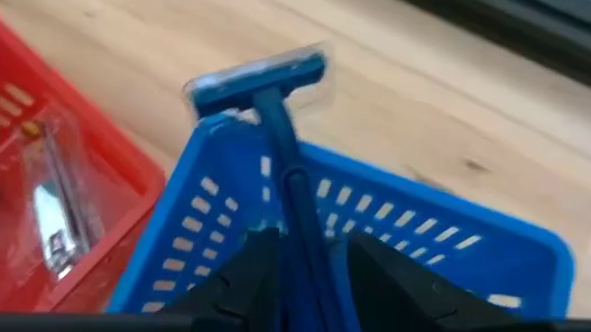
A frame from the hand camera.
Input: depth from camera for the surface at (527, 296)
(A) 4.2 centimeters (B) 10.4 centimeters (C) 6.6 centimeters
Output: B
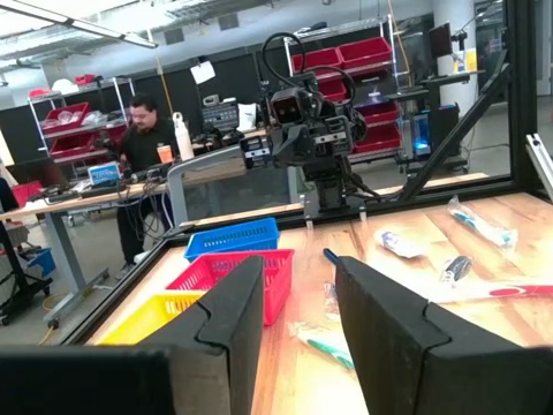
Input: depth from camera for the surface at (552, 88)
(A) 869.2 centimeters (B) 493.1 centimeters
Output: B
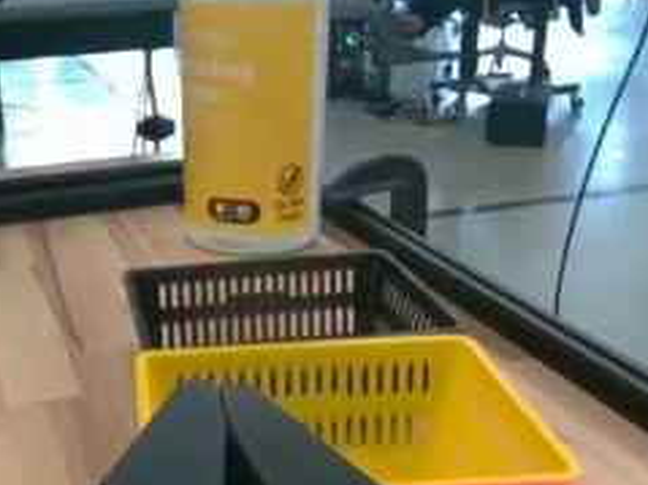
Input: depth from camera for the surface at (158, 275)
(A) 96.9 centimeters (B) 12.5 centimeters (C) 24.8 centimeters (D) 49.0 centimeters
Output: D
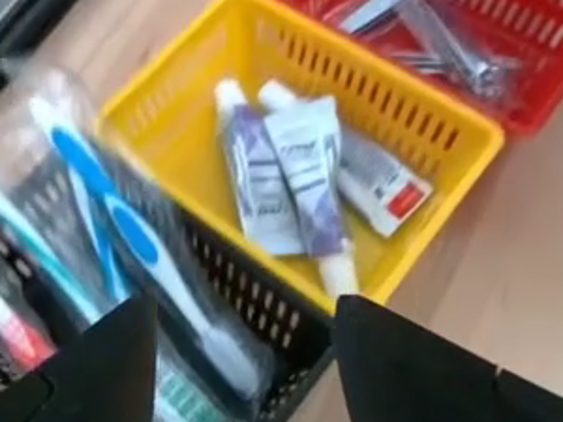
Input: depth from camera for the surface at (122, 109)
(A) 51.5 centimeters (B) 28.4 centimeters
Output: B
